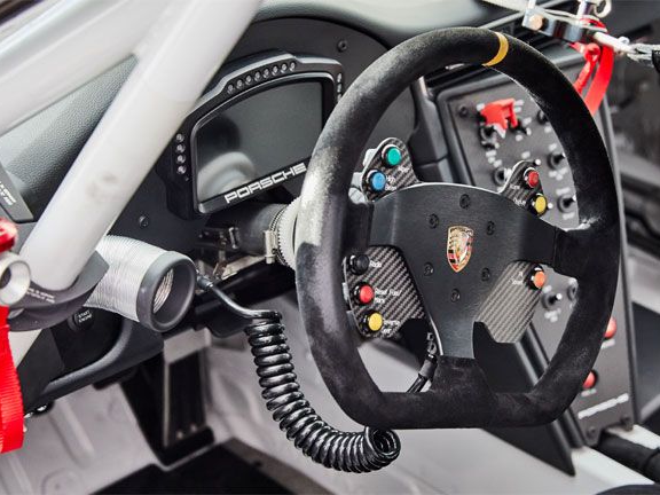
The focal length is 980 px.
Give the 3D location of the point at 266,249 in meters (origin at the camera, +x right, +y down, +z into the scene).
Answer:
(-0.08, 0.00, 1.22)

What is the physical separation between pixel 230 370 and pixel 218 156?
1.09 m

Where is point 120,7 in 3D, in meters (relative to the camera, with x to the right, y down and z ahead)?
(-0.21, -0.24, 1.00)

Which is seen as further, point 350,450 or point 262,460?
point 262,460

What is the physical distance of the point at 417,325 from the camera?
5.84 feet

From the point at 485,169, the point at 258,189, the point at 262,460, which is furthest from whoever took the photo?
the point at 262,460

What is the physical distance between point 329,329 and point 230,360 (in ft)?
4.58

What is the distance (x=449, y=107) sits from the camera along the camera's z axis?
1.60m

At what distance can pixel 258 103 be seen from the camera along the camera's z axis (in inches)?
53.1

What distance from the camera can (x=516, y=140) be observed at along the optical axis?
64.5 inches

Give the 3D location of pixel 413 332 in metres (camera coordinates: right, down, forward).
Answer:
(0.15, 0.16, 1.81)

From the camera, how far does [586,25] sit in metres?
1.44

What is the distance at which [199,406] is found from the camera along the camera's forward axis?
235cm

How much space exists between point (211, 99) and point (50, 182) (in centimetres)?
23

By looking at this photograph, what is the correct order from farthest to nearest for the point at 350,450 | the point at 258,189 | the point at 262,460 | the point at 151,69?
the point at 262,460 > the point at 258,189 > the point at 350,450 > the point at 151,69

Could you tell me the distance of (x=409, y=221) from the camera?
1067 millimetres

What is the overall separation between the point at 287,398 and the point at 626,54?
26.8 inches

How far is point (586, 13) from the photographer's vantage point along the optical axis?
153 centimetres

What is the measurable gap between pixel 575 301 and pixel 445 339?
0.23 metres

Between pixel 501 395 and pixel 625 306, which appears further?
pixel 625 306

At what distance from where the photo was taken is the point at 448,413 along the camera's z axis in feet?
3.59

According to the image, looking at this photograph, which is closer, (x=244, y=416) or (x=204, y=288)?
(x=204, y=288)

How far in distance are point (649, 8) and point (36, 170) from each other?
1.32 meters
